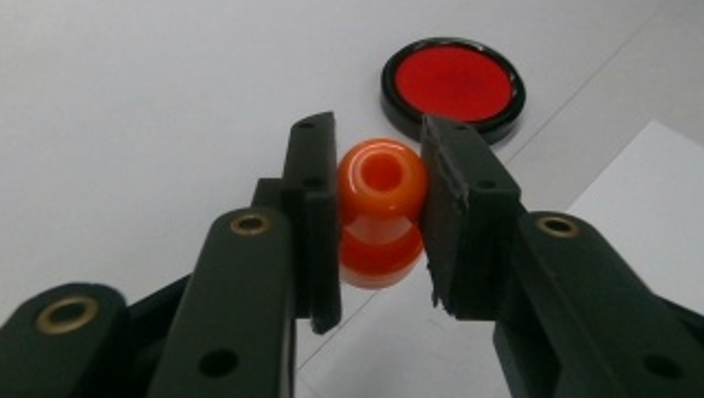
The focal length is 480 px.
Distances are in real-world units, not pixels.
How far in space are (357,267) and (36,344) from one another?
2.62 inches

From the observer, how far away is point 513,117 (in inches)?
8.52

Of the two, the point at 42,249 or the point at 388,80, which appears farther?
the point at 388,80

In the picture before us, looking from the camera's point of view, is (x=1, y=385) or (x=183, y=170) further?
(x=183, y=170)

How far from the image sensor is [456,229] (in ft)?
0.282

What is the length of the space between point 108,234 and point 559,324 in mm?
174

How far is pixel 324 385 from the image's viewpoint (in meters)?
0.155

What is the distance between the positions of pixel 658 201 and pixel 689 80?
9.3 centimetres

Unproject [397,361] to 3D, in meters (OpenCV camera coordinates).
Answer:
(0.015, 0.055, 0.160)

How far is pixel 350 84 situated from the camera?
244 mm

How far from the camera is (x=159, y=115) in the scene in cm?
22.6

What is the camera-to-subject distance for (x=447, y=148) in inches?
3.86

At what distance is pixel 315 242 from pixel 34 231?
0.158m

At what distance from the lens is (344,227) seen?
0.351ft

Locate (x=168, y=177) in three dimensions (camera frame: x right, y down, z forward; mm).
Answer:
(-79, -10, 205)

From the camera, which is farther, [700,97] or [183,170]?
[700,97]

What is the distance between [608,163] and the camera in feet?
0.710
